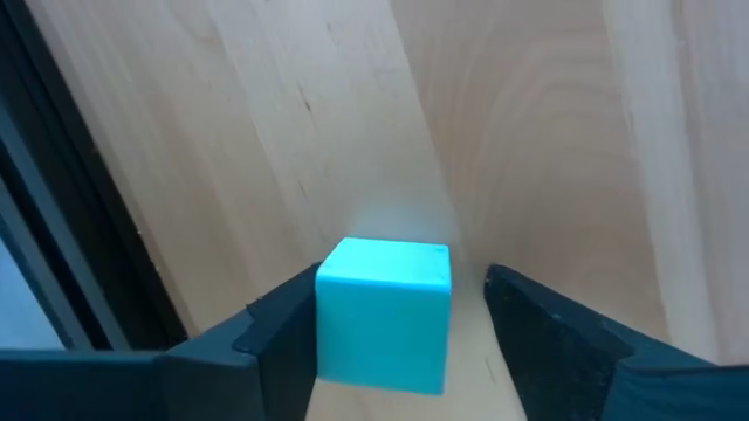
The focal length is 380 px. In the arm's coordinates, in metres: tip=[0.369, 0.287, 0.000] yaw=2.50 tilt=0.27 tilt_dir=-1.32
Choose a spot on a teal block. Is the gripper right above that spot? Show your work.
Teal block: pixel (384, 310)
Where the gripper would land: (413, 281)
Error right in the picture ≈ -0.003 m
Error up in the picture ≈ 0.004 m
Picture right, in the arm's axes = (cos(yaw), sin(yaw)) = (cos(2.50), sin(2.50)) = (-0.801, 0.598)
Picture up, in the arm's axes = (-sin(yaw), cos(yaw)) = (-0.598, -0.801)
Move = error right × picture right + error up × picture up = -0.003 × (-0.801, 0.598) + 0.004 × (-0.598, -0.801) = (0.000, -0.005) m
Goal = tip + move = (0.369, 0.287) + (0.000, -0.005) = (0.369, 0.282) m
Distance to move = √(0.000² + (-0.005)²) = 0.005 m
Lined up (within 0.02 m)? 0.005 < 0.02, so yes
